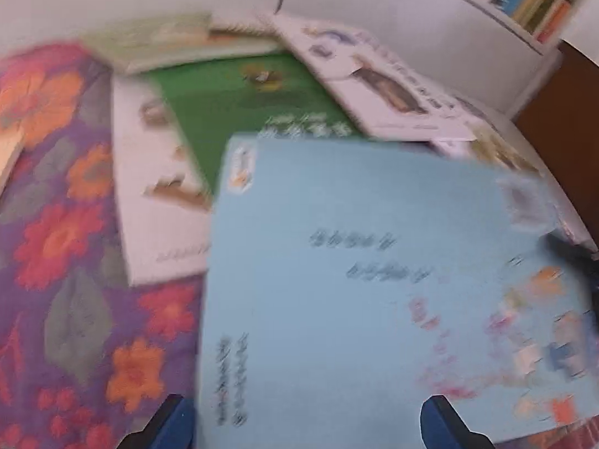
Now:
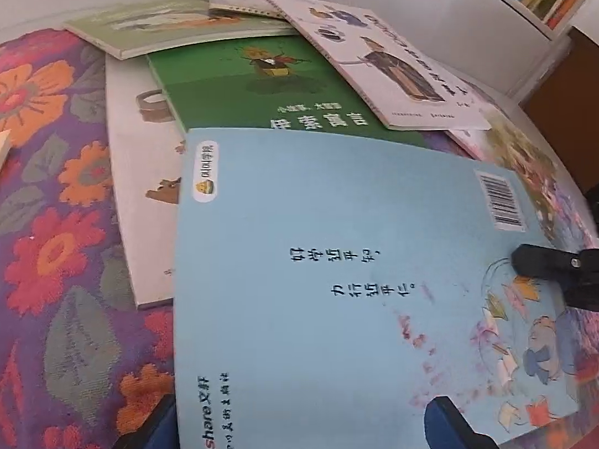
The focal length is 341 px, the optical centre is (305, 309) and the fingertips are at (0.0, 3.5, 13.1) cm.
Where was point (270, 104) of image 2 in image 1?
[260, 115]
